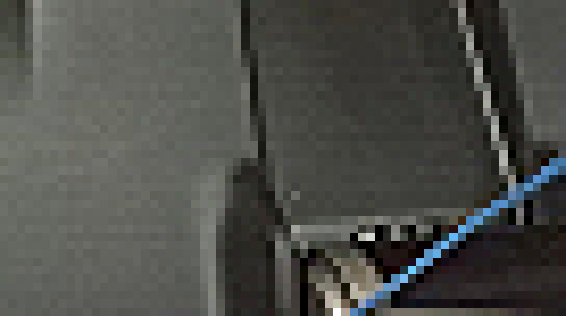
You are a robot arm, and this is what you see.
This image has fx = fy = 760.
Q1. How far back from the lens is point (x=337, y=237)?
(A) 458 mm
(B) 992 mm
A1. (A)

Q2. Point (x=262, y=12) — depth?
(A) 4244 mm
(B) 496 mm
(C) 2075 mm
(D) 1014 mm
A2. (B)

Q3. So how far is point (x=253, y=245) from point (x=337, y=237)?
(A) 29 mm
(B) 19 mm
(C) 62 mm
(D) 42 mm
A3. (C)

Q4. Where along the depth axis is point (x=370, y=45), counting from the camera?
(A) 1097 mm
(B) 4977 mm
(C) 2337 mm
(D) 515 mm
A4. (D)

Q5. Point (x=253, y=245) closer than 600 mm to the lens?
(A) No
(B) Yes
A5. (B)

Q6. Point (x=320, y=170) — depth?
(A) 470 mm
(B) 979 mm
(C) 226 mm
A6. (A)

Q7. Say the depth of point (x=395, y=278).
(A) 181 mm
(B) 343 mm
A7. (B)

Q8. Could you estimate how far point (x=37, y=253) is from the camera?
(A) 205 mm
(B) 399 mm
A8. (B)

